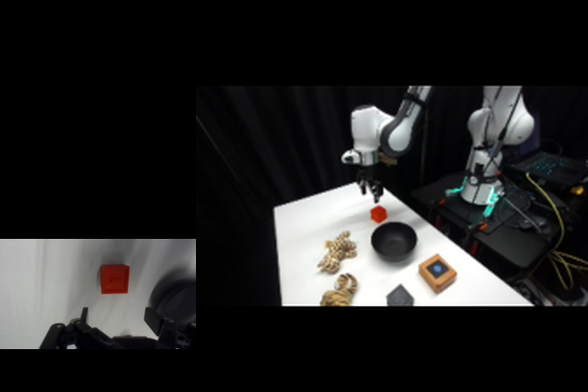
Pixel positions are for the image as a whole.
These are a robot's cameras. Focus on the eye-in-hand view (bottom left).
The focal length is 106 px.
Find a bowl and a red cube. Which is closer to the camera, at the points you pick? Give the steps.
Bowl: at (172, 298), depth ≈ 26.9 cm
Red cube: at (114, 278), depth ≈ 21.3 cm
Compare the depths: 21.3 < 26.9
Closer: red cube
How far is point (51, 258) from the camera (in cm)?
24.9
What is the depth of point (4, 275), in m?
0.266
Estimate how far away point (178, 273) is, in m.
0.253
